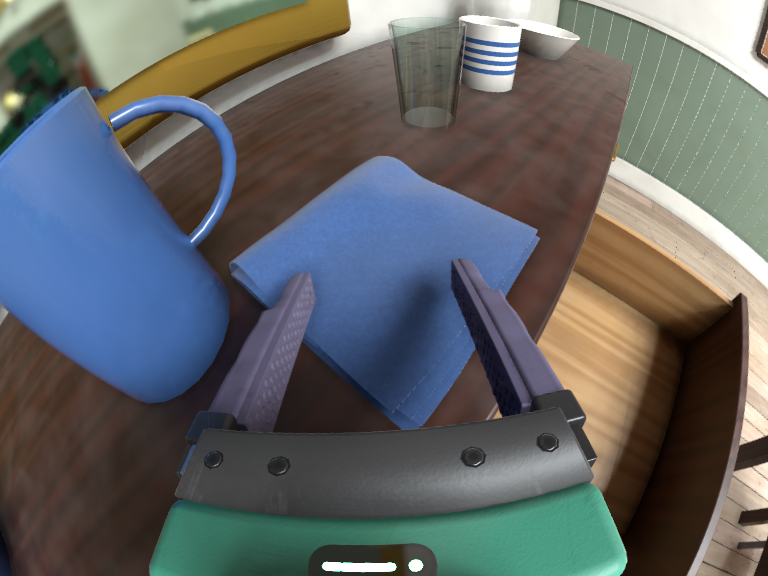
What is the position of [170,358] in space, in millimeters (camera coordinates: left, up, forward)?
(118, -39, 148)

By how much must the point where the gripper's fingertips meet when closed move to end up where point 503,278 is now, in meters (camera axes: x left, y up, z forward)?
(-0.075, 0.002, 0.023)

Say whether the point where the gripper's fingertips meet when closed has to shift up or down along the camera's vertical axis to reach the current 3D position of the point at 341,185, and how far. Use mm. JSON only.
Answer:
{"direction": "up", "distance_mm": 72}

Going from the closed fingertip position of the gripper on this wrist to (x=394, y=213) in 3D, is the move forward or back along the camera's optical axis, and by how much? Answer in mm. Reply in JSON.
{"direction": "forward", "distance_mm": 56}

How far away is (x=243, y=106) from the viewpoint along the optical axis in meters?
0.40

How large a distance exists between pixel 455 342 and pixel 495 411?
4.4 cm

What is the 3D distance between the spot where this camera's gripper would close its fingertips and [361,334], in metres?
0.03

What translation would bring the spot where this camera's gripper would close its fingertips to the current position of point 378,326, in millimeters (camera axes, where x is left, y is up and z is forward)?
(2, -25, 10)

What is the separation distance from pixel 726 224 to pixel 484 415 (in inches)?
101.30

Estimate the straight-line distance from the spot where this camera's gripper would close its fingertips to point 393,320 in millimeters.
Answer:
26

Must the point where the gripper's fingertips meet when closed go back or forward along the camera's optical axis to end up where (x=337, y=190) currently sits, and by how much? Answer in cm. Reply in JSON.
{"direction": "forward", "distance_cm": 6.0}

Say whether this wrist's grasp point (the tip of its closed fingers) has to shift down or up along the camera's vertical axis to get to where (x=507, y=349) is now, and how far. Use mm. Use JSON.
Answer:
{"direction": "down", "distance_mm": 23}

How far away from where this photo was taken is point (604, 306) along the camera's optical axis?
0.38 m

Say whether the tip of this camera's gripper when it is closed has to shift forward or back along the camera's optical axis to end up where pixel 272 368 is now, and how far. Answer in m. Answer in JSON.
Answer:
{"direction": "back", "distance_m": 0.067}

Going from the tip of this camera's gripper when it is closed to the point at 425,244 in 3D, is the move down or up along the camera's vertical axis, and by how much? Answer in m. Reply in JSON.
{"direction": "up", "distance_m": 0.025}

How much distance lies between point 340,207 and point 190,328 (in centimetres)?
12.8

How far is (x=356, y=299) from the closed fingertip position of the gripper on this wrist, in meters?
0.03

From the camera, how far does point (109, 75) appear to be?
0.655 ft

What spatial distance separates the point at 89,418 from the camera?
155 mm

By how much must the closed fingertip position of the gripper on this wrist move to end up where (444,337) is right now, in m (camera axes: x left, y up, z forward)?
(-0.034, -0.031, 0.003)
